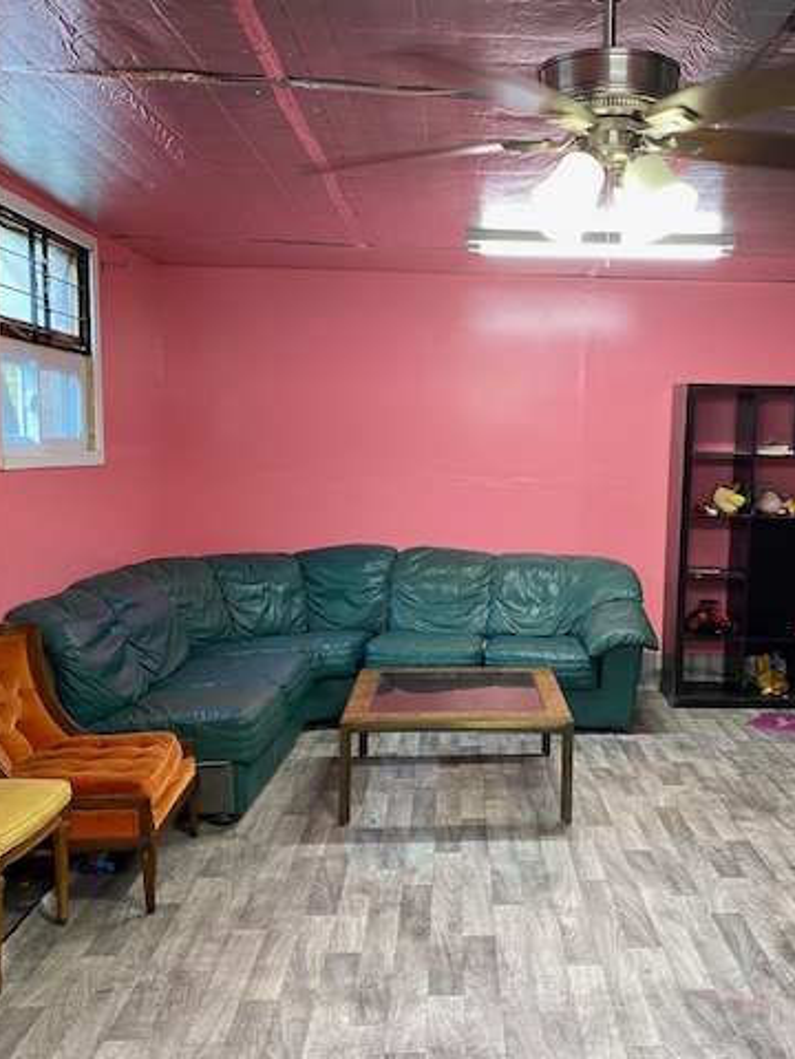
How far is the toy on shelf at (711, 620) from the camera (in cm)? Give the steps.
Edge pixels: (685, 622), (735, 622)
Real size ≈ 30.0 cm
Apparent size = 735 − 685 = 50 px
Focal length ≈ 920 px
Depth = focal length × real size ÷ apparent size = 920 × 30.0 ÷ 50 = 552.0 cm
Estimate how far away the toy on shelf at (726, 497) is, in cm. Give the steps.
Edge pixels: (698, 506), (749, 503)
Real size ≈ 30.0 cm
Apparent size = √((749 − 698)² + (506 − 503)²) = 51 px
Depth = focal length × real size ÷ apparent size = 920 × 30.0 ÷ 51 = 541.2 cm
